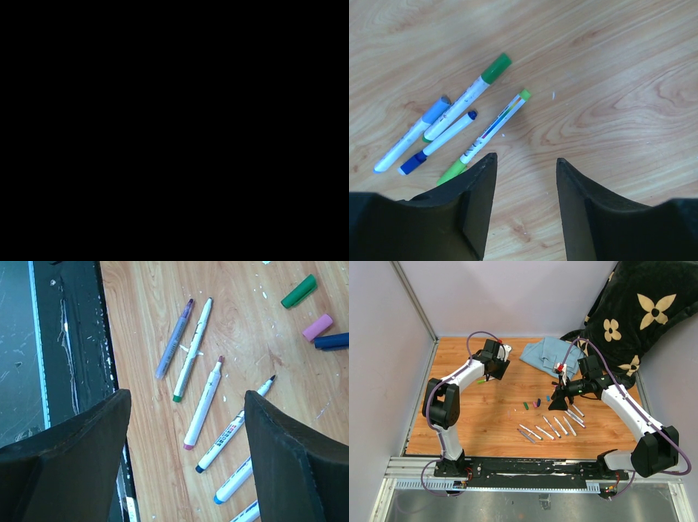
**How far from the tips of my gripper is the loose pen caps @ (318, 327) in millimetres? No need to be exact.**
196mm

